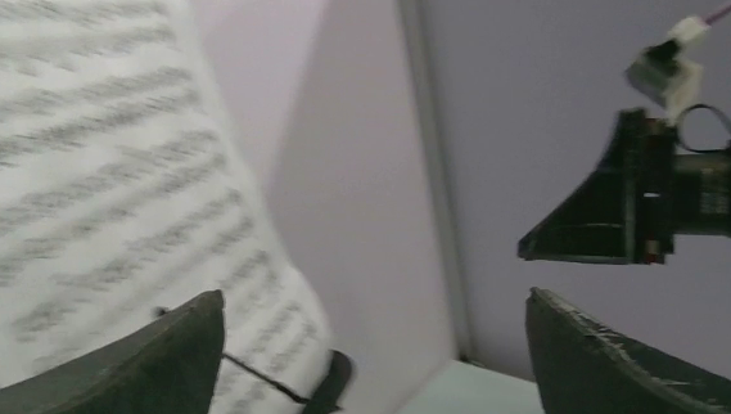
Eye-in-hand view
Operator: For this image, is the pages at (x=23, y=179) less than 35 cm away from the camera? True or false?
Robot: True
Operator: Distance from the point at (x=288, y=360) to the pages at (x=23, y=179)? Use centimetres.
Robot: 17.8 cm
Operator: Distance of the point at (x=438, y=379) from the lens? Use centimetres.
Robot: 103.7 cm
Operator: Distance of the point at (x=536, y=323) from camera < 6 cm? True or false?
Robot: False
